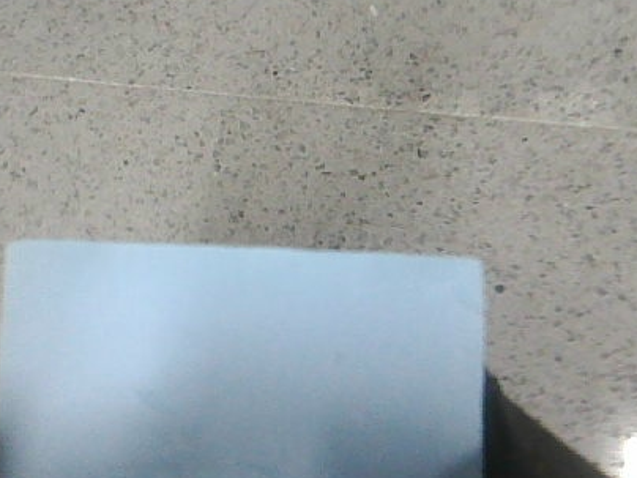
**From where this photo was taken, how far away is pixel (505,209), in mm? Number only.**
272

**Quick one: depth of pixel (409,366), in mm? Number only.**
97

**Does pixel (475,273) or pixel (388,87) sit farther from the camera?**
pixel (388,87)

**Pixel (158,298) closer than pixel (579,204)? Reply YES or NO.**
YES

